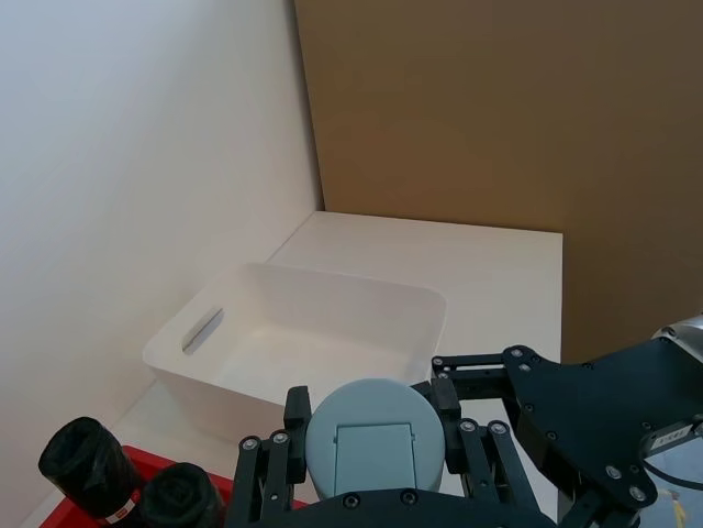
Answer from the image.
Operator: If I'm looking through this camera, how far away is the brown board near [494, 110]? Use a full sentence.
Robot: The brown board near [494, 110] lies at roughly 28.4 inches from the camera.
Operator: If I'm looking through this camera, how far away is the white box near [309, 331]? Use a full sentence.
Robot: The white box near [309, 331] lies at roughly 23.4 inches from the camera.
Operator: If I'm looking through this camera, how far away is the point at [59, 322]? Use a full sentence.
Robot: The point at [59, 322] lies at roughly 17.6 inches from the camera.
Operator: If I'm looking through this camera, how far away is the point at [476, 220]? Use a full sentence.
Robot: The point at [476, 220] lies at roughly 33.1 inches from the camera.
Operator: If I'm looking through this camera, how far away is the point at [167, 274]? Use a full sentence.
Robot: The point at [167, 274] lies at roughly 22.9 inches from the camera.
